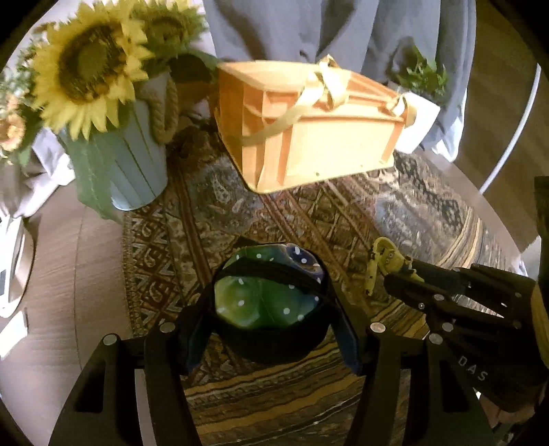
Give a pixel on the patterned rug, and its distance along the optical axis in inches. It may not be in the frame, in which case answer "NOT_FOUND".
[343, 219], 10.4 inches
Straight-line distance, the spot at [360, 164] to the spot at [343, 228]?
5.5 inches.
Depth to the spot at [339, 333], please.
3.4 inches.
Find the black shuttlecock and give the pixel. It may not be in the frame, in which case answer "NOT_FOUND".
NOT_FOUND
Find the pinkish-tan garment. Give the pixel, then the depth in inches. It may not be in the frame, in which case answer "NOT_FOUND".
NOT_FOUND
